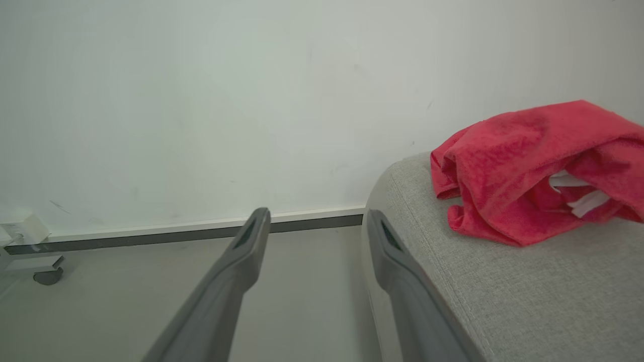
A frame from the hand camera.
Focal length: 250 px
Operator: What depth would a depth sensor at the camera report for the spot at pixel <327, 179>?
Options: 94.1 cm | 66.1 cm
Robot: 66.1 cm
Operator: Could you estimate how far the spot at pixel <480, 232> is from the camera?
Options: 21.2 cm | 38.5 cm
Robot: 21.2 cm
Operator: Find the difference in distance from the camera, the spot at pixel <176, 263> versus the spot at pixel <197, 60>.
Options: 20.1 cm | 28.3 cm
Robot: 20.1 cm
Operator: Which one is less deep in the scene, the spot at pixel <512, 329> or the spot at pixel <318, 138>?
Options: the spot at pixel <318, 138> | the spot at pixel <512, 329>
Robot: the spot at pixel <512, 329>
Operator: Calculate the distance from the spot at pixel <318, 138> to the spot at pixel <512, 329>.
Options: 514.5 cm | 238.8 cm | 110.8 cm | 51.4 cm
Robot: 51.4 cm
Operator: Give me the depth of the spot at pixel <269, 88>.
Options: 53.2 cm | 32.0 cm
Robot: 53.2 cm
